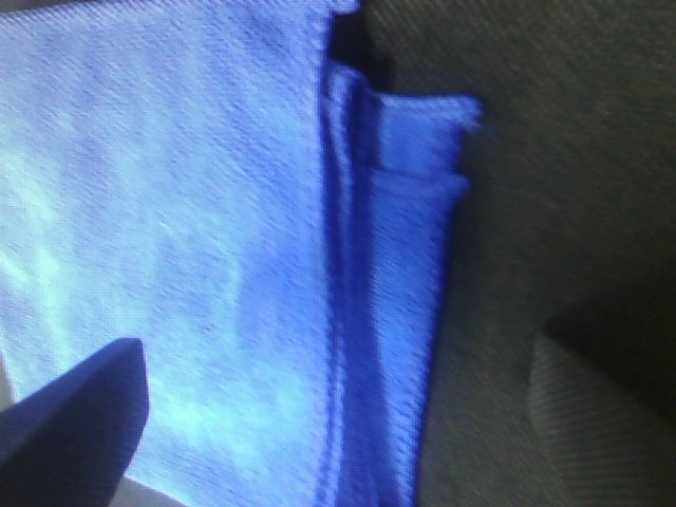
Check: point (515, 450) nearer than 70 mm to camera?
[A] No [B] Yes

A

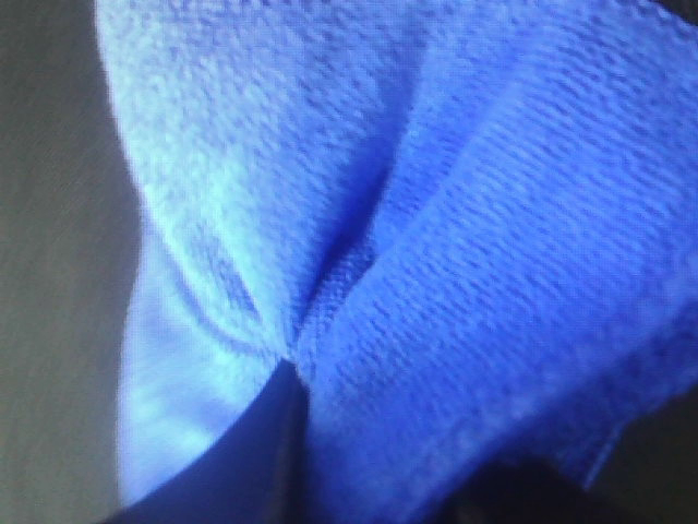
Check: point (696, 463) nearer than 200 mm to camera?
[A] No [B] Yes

B

